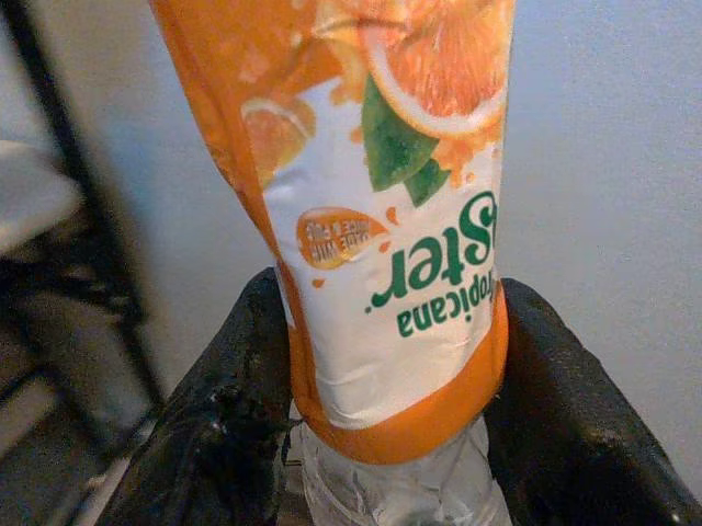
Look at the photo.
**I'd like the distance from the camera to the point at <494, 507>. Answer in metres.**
0.078 metres

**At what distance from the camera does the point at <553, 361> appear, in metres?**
0.066 metres

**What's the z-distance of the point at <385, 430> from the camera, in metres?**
0.067 metres

